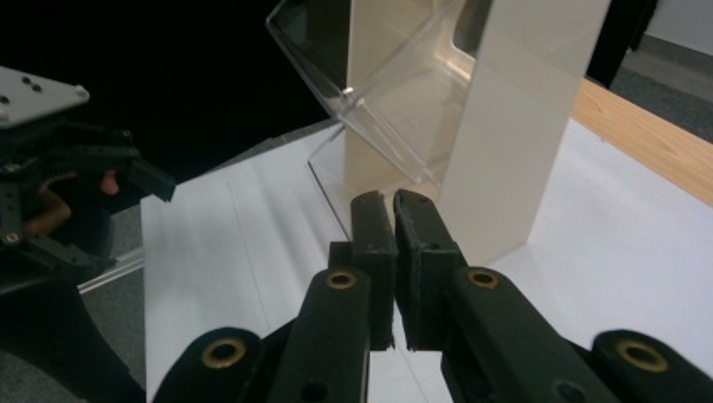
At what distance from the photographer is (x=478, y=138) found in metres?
0.20

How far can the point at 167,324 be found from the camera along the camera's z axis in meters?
0.33

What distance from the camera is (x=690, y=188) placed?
357 mm

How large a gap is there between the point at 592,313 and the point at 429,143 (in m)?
0.19

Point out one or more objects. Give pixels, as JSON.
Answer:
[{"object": "clear drawer", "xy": [396, 93]}]

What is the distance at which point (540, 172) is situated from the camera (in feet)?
0.83

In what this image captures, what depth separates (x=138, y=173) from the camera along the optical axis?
0.31 metres

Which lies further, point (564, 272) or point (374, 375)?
point (564, 272)

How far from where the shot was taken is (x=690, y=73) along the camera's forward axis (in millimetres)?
1347

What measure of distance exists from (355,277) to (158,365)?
311mm

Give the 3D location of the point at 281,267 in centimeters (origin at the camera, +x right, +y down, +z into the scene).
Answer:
(-7.1, 6.4, 34.9)

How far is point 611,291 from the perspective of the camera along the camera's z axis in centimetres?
28.6

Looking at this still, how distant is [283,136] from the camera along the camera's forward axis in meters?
1.28

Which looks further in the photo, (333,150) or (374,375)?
(333,150)

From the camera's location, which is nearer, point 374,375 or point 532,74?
point 532,74

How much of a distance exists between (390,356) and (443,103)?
0.20m

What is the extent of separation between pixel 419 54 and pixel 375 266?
27.0 cm

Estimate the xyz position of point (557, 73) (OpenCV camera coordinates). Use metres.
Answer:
(0.108, -0.069, 0.194)
